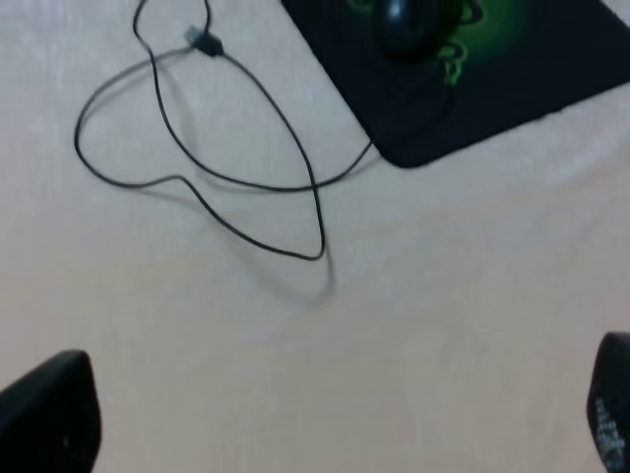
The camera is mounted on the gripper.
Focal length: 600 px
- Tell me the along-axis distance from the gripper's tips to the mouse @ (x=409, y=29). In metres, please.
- 0.376m.
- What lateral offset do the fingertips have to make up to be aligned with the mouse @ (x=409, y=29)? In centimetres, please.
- 6.7cm right.
